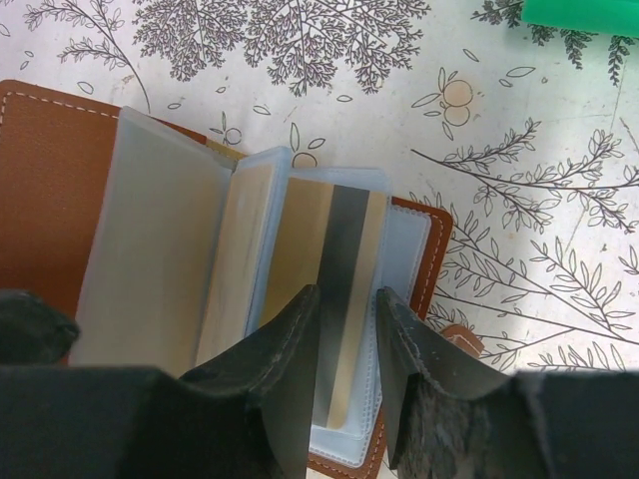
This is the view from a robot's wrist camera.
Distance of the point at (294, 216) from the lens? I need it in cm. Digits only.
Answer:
15.0
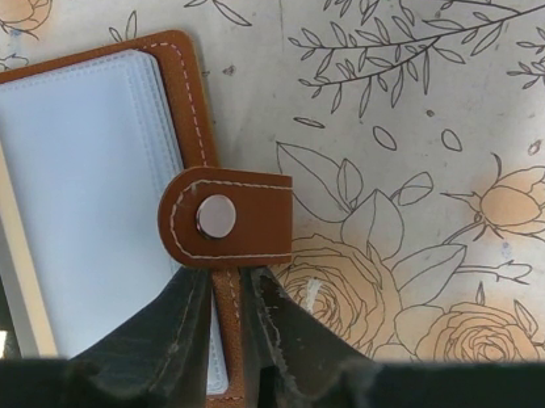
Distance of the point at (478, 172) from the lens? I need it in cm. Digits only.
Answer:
13.9
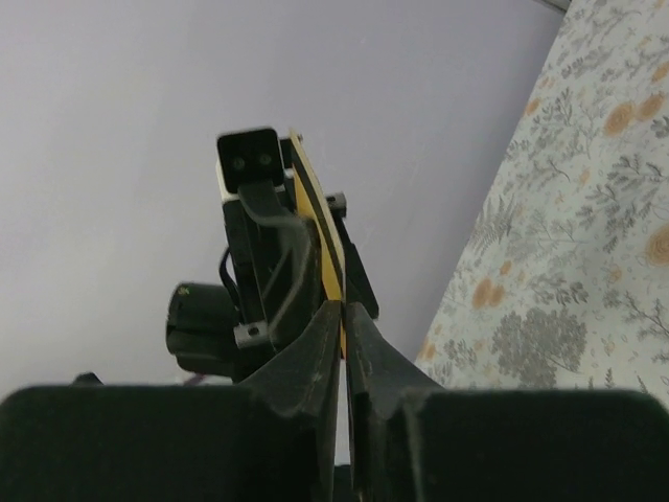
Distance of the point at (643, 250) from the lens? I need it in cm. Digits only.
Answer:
37.1
